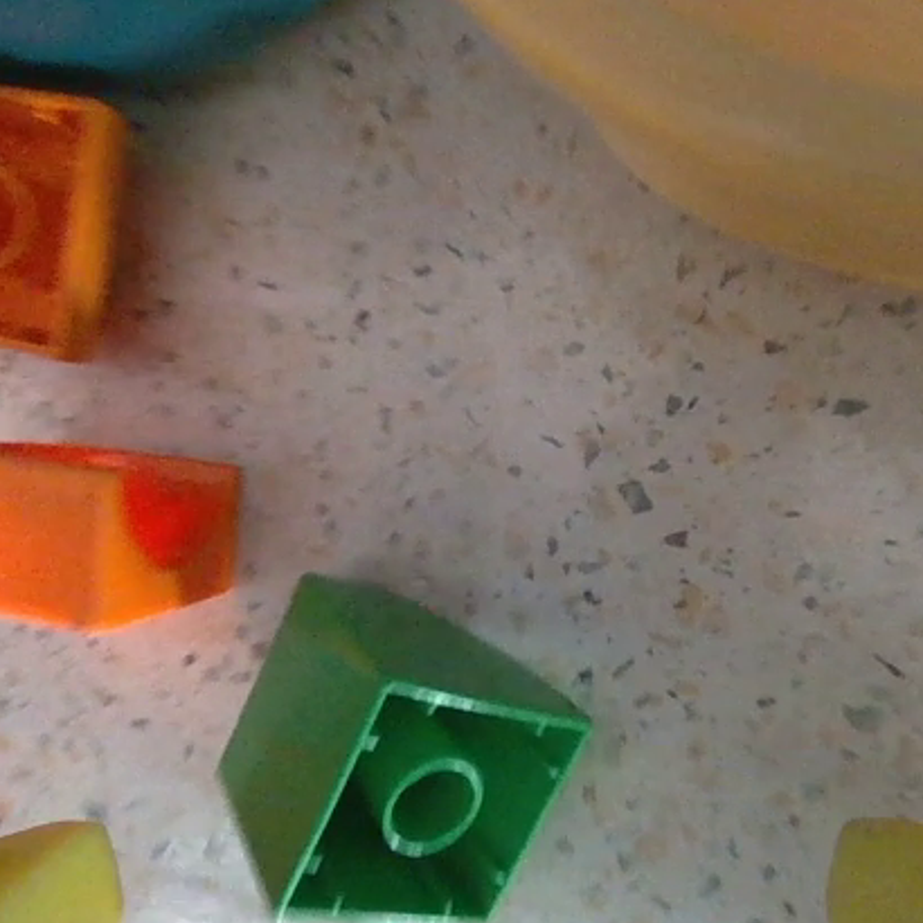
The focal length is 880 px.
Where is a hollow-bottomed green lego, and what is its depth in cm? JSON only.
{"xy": [397, 764], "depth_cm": 10.4}
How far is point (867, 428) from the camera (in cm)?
10.8
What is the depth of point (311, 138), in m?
0.122
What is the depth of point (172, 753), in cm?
13.5
